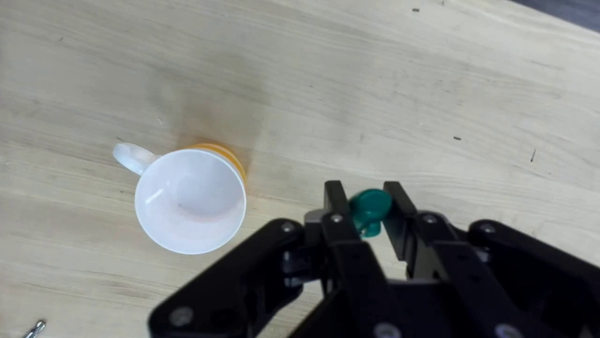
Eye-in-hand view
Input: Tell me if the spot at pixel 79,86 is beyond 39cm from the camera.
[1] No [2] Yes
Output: [1] No
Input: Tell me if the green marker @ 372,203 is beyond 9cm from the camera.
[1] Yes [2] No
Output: [1] Yes
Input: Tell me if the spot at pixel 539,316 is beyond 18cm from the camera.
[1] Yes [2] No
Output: [2] No
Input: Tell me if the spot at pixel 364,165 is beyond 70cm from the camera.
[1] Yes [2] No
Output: [2] No
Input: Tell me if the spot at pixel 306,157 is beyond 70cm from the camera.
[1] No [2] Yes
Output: [1] No
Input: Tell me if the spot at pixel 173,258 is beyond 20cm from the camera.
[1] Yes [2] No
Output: [1] Yes
